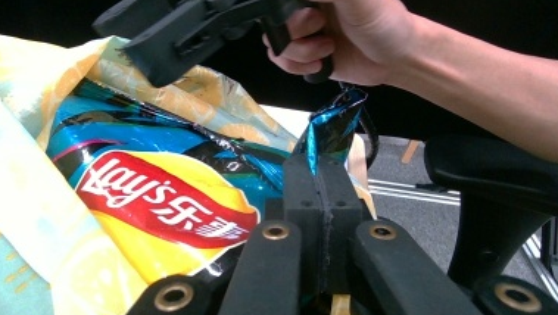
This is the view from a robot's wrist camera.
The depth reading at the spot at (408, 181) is 54 inches.
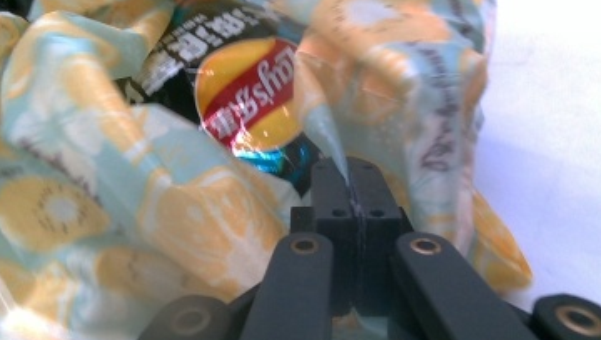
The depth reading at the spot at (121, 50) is 6 inches.
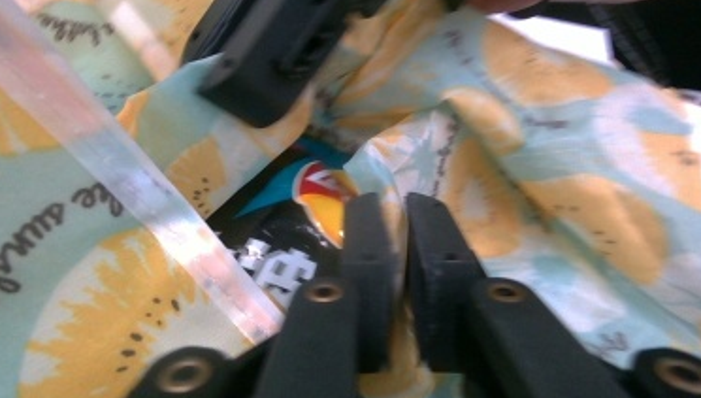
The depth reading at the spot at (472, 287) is 3 inches.
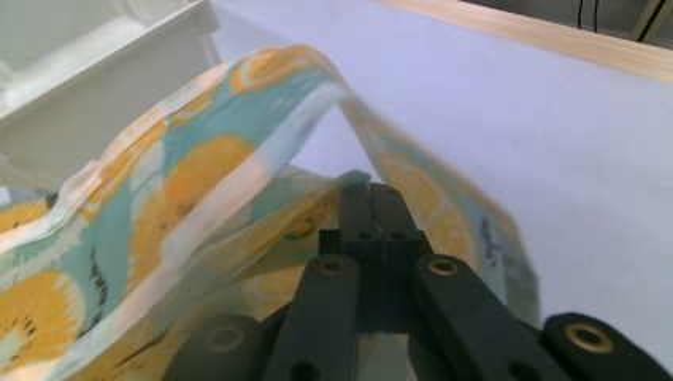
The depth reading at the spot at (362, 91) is 11 inches.
